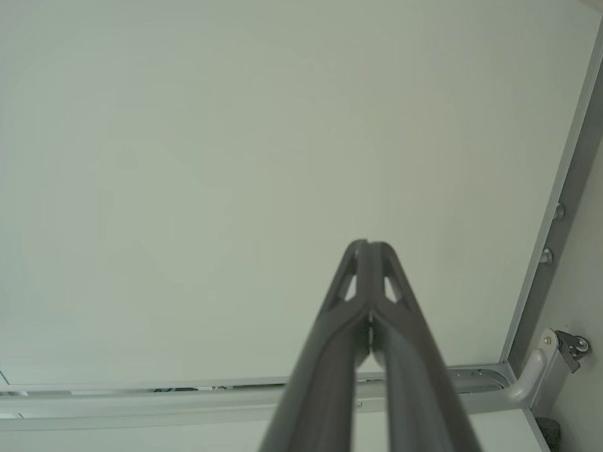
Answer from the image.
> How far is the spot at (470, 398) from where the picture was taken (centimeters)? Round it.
75
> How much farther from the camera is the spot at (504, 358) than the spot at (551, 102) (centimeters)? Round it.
30
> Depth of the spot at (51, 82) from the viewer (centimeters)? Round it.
59
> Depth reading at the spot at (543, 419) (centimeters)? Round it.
75
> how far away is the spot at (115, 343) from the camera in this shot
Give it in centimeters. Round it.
86
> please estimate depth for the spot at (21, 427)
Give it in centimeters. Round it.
83
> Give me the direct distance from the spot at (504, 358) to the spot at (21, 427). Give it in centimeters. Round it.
105
